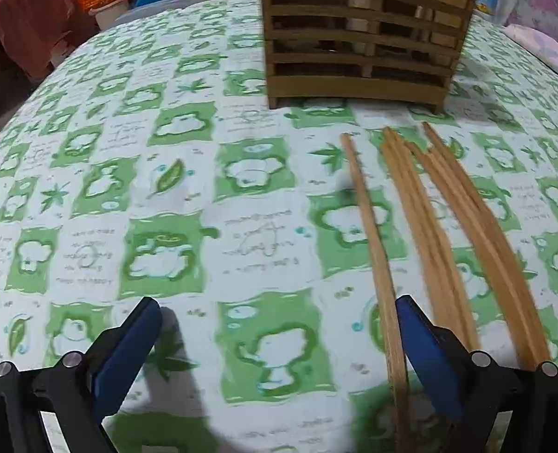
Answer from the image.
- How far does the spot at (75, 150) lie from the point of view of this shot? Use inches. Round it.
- 7 in from the camera.
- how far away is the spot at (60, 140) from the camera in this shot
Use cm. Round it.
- Estimated at 18 cm.
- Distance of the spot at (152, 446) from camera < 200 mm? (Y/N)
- Y
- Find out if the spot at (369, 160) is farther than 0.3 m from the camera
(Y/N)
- N
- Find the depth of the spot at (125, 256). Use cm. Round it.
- Roughly 13 cm.
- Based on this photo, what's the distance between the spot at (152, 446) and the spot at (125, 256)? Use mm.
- The distance is about 90 mm.
